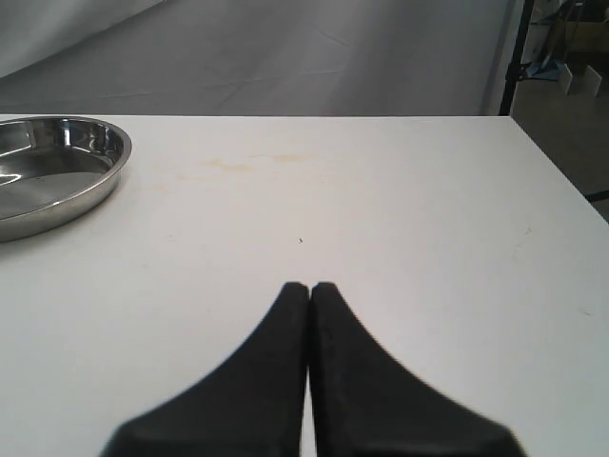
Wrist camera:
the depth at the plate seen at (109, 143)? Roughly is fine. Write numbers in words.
fifty-three centimetres
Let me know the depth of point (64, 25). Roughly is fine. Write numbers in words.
ninety-five centimetres
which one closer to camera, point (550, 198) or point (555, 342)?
point (555, 342)
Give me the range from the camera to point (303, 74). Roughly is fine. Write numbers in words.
one hundred one centimetres
